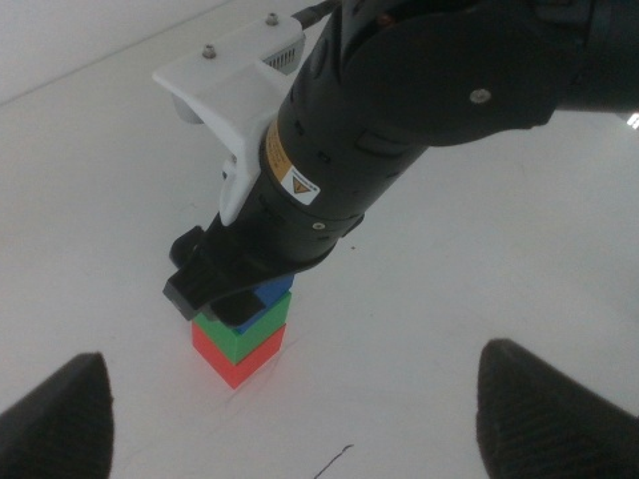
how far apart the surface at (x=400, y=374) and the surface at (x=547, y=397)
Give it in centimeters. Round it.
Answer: 41 centimeters
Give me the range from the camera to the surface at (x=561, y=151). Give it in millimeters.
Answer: 668 millimeters
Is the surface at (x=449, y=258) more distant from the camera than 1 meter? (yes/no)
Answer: No
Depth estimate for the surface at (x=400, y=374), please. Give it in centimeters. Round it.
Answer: 49 centimeters
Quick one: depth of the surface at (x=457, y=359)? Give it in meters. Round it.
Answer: 0.51 meters
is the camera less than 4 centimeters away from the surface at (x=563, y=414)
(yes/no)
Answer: No
